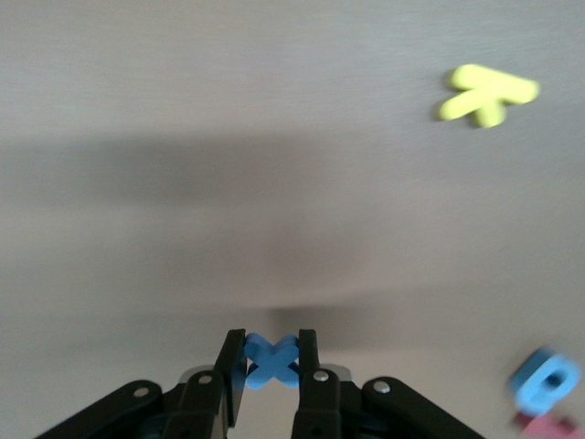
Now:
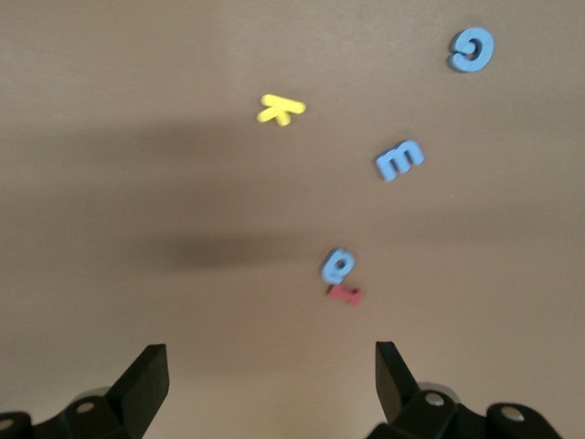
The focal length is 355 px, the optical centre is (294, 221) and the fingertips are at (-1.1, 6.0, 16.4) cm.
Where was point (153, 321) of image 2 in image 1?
out of view
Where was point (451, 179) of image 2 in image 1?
out of view
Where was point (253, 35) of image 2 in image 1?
out of view
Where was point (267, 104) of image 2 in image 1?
[463, 85]
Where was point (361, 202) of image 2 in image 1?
out of view
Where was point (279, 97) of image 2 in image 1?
[491, 70]
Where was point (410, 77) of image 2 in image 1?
out of view
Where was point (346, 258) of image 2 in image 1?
[563, 371]
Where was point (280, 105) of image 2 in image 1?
[490, 87]
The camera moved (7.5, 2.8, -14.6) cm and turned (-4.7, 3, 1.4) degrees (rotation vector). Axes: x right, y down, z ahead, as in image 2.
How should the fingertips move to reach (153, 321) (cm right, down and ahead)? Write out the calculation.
Same point in image 1: out of view, so can't triangulate
Depth by eye ~ 35.5 cm
Right of the camera = (x - centre x) * depth / focal length = (153 - 294) * 35.5 / 355 = -14.1 cm
Down from the camera = (y - centre y) * depth / focal length = (321 - 221) * 35.5 / 355 = 10.0 cm
Offset = (right, down, depth) - fingertips = (-14.1, 10.0, 35.5) - (-1.1, 6.0, 16.4) = (-13.0, 4.0, 19.1) cm
Would closing now pinch that exact spot? no
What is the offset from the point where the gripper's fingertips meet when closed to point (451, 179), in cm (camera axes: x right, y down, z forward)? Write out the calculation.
Same point in image 1: out of view, so can't triangulate
Depth by eye ~ 31.8 cm
Right of the camera = (x - centre x) * depth / focal length = (451 - 294) * 31.8 / 355 = 14.1 cm
Down from the camera = (y - centre y) * depth / focal length = (179 - 221) * 31.8 / 355 = -3.8 cm
Offset = (right, down, depth) - fingertips = (14.1, -3.8, 31.8) - (-1.1, 6.0, 16.4) = (15.2, -9.8, 15.4) cm
Would closing now pinch that exact spot? no
